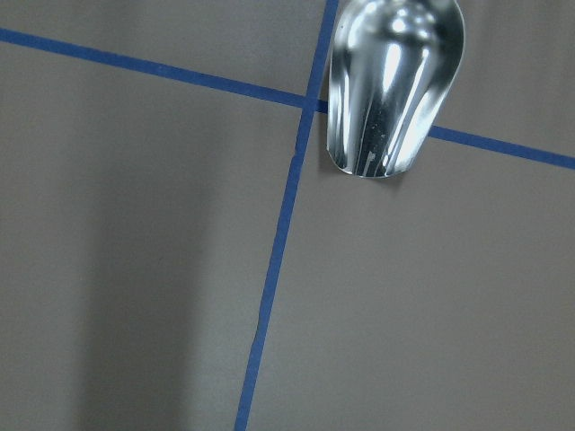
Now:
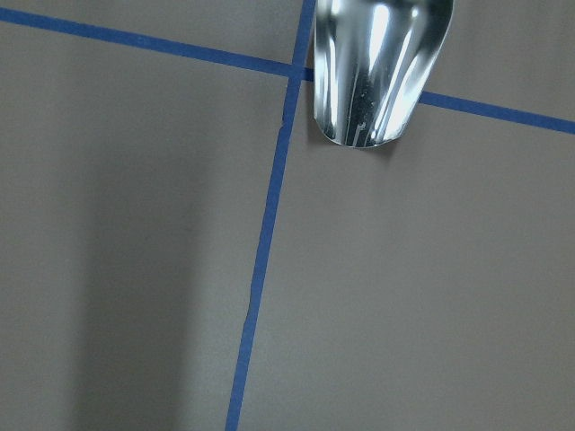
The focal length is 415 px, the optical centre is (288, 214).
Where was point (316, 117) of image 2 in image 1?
[328, 147]
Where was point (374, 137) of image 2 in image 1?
[384, 167]
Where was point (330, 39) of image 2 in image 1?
[344, 72]
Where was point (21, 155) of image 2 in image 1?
[39, 176]
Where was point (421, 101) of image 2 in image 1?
[430, 135]
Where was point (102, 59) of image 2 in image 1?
[123, 86]
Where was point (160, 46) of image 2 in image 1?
[179, 75]
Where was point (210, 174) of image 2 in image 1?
[223, 199]
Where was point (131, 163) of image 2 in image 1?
[147, 187]
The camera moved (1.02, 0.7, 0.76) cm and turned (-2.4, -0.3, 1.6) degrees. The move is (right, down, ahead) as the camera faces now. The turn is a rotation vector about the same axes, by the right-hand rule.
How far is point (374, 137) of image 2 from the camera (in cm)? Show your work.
In image 1: (384, 167)
Lens distortion: small
Corrected for the turn = (384, 167) rotated by (2.4, 0.3, -1.6) degrees = (385, 147)
Shift in x = 385 - 374 = 11 px
Pixels from centre = 385 - 288 = 97 px
Depth = (focal length * move right - pixels from centre * move ahead) / shift = (415 * 1.02 - 97 * 0.76) / 11 = (423.3 - 73.72) / 11 = 349.58 / 11 = 31.8 cm
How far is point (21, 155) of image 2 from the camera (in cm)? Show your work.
In image 1: (39, 176)
Lens distortion: small
Corrected for the turn = (39, 176) rotated by (2.4, 0.3, -1.6) degrees = (40, 166)
Shift in x = 40 - 21 = 19 px
Pixels from centre = 40 - 288 = -248 px
Depth = (focal length * move right - pixels from centre * move ahead) / shift = (415 * 1.02 - (-248) * 0.76) / 19 = (423.3 - (-188.48)) / 19 = 611.78 / 19 = 32.2 cm
